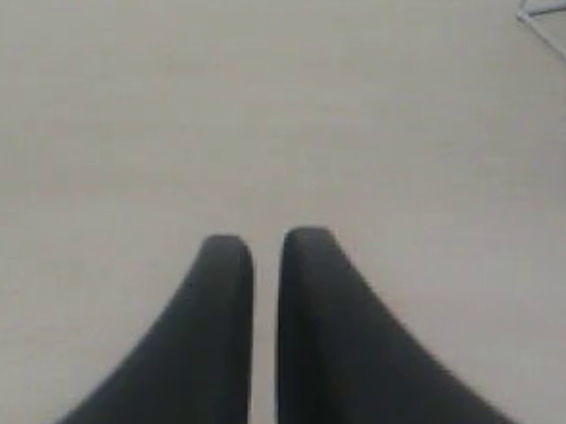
**What is the distance between the camera and the surface at (307, 160)?**
Approximately 0.453 metres.

**Which of the two, the surface at (432, 116) or the surface at (394, 365), is further from the camera?**
The surface at (432, 116).

**I need to know if the surface at (401, 152) is closer than 0.25 metres to the camera. Yes or no?**
No.

**Quick one: depth of the surface at (81, 100)?**
Approximately 0.493 metres.

**Camera distance of the surface at (317, 127)?**
Approximately 0.472 metres.

**is the surface at (169, 127) further away than 1 metre from cam
Yes or no?**
No.

